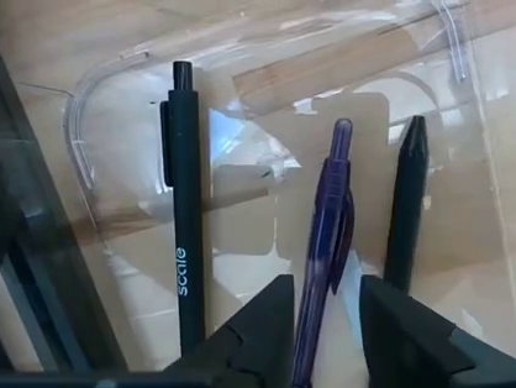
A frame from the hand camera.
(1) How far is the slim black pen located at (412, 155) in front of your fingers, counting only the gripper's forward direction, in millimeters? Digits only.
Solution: 41
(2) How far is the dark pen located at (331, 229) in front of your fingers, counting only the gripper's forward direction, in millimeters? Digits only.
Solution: 33
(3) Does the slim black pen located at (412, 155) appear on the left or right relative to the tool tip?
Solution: right
